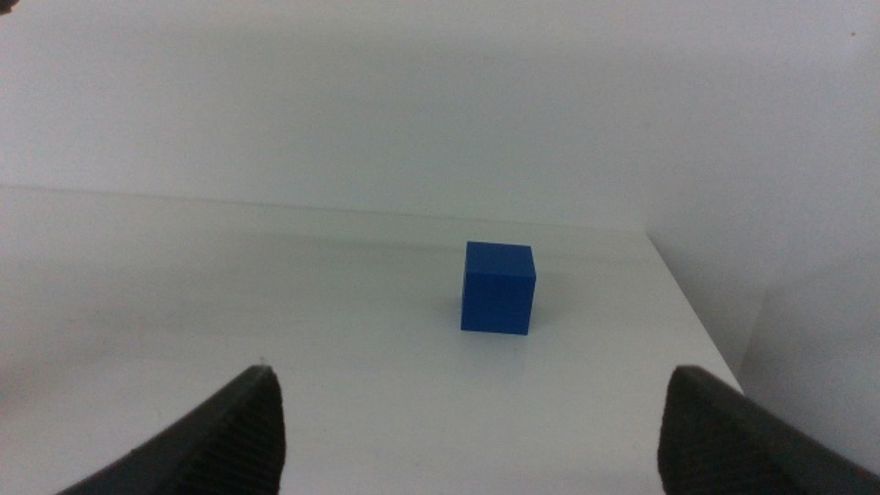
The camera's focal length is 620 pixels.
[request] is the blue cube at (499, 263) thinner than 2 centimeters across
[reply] no
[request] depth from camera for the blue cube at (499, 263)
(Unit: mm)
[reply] 452 millimeters
